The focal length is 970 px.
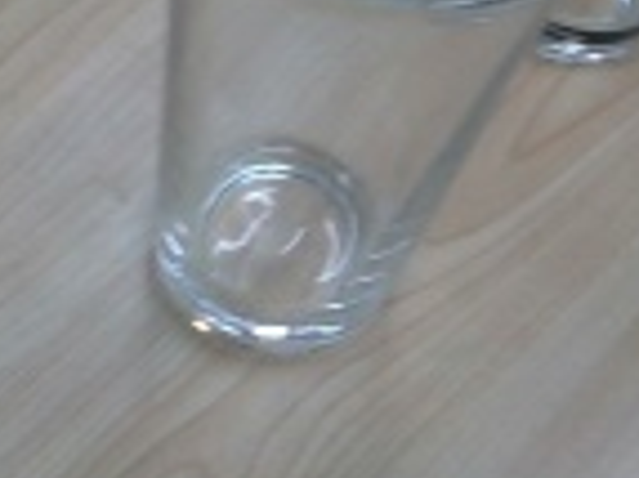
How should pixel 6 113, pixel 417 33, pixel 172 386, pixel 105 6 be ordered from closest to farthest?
pixel 417 33, pixel 172 386, pixel 6 113, pixel 105 6

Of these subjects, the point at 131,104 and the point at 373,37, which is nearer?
the point at 373,37

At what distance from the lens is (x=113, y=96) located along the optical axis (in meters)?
0.255

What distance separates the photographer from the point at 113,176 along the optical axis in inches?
9.52

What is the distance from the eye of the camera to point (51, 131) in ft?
0.805

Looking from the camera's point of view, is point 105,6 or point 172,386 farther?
point 105,6

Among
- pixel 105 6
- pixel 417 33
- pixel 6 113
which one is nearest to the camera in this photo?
pixel 417 33

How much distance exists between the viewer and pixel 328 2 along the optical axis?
133mm

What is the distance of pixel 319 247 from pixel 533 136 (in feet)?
0.363

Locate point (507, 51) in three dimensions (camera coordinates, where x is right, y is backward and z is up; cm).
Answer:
(2.6, -14.9, 2.7)

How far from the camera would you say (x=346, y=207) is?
17.5 cm

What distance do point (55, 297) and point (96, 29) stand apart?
8.8 cm

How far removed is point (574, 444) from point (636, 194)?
0.076 m

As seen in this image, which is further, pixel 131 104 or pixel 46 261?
pixel 131 104

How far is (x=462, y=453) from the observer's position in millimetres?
220

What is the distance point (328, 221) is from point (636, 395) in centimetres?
9.9

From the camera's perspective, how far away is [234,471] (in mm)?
207

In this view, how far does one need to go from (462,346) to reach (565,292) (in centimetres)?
3.1

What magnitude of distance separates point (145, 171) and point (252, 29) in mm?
109

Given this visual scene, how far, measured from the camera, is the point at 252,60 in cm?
14.7

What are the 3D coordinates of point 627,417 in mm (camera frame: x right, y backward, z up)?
(66, -234, -40)

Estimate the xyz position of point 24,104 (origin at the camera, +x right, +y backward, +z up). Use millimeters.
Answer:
(-78, -248, 36)

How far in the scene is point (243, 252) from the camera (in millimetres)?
190
